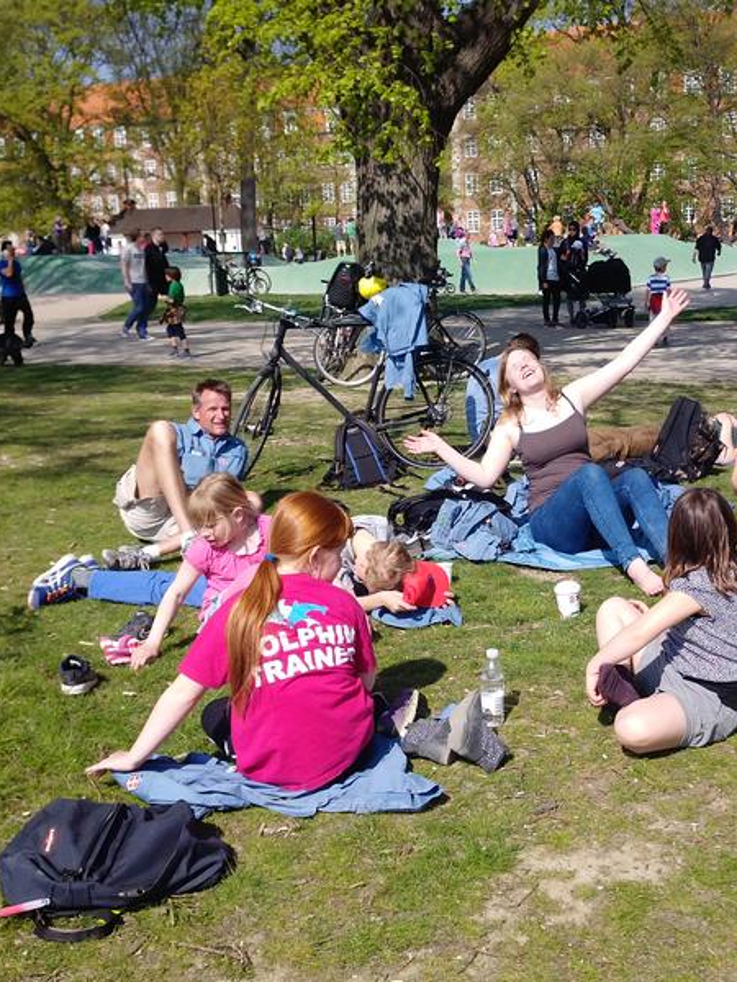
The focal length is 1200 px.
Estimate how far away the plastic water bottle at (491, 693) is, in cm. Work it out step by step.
Edge pixels: (492, 647), (492, 727)
Actual size across the line of sight ≈ 30.4 cm
Size in the image = 727 − 647 = 80 px
Depth = focal length × actual size ÷ size in the image = 1200 × 30.4 ÷ 80 = 456.0 cm
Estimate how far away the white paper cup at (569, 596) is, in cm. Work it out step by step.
Edge pixels: (567, 578), (567, 619)
Actual size across the line of sight ≈ 19.5 cm
Size in the image = 619 − 578 = 41 px
Depth = focal length × actual size ÷ size in the image = 1200 × 19.5 ÷ 41 = 570.7 cm
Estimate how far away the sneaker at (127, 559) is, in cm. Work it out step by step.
Edge pixels: (100, 558), (153, 558)
Actual size across the line of sight ≈ 29.6 cm
Size in the image = 153 − 100 = 53 px
Depth = focal length × actual size ÷ size in the image = 1200 × 29.6 ÷ 53 = 670.2 cm
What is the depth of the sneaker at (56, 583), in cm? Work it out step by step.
Edge pixels: (28, 607), (85, 565)
Actual size across the line of sight ≈ 37.0 cm
Size in the image = √((85 − 28)² + (607 − 565)²) = 71 px
Depth = focal length × actual size ÷ size in the image = 1200 × 37.0 ÷ 71 = 625.4 cm
